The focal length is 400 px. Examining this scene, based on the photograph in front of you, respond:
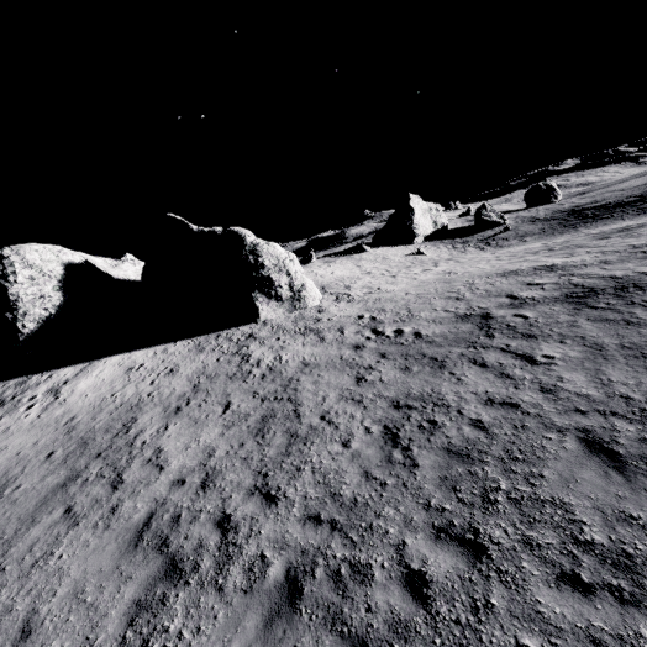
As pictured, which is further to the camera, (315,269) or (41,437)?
(315,269)

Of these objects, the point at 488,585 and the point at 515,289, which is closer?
the point at 488,585

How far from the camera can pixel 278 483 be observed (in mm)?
8960

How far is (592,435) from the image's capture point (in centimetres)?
772

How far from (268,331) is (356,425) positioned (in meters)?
11.7

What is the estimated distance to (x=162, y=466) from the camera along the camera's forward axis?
10.9 meters

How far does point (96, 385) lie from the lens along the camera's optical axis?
1823 centimetres

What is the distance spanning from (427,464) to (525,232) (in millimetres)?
51100

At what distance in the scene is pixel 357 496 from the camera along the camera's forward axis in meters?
7.90

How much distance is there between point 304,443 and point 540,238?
44.8 metres

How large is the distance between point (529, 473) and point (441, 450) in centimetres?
174

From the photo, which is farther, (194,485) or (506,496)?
(194,485)

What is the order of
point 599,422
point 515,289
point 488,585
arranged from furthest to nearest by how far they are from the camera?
1. point 515,289
2. point 599,422
3. point 488,585

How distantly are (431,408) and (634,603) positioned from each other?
5.57m

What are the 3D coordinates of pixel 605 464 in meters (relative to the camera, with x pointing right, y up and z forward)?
(4.78, -2.38, 6.95)

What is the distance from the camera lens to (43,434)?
14615mm

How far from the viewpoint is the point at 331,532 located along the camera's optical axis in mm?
7205

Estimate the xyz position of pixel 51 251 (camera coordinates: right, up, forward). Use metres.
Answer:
(-15.82, 4.21, 22.33)

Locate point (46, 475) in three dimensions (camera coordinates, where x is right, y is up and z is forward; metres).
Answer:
(-8.31, -4.55, 11.79)

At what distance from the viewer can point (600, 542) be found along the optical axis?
568cm

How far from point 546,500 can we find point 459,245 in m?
53.0

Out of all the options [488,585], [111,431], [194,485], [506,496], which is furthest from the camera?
[111,431]

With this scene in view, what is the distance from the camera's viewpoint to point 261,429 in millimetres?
11535
